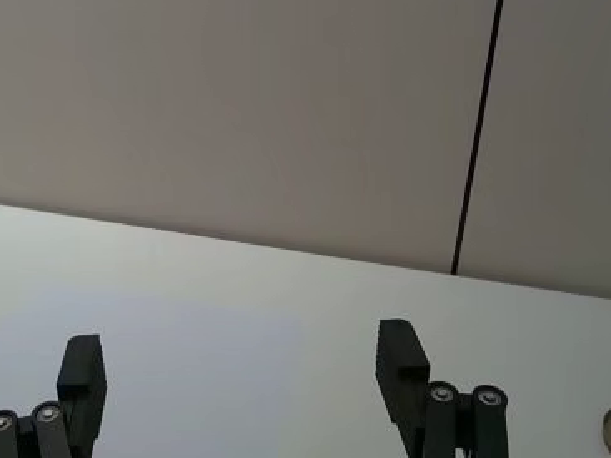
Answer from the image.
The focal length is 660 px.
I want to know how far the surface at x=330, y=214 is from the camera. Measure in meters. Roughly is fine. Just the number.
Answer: 0.55
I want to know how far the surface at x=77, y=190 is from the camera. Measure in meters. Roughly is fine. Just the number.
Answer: 0.58
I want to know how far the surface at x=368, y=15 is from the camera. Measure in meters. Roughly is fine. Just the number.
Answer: 0.48
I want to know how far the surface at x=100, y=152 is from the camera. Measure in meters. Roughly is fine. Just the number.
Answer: 0.56
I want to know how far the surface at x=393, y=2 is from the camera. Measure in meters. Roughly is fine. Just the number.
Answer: 0.47
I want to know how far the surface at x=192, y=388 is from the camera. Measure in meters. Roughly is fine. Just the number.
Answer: 0.41
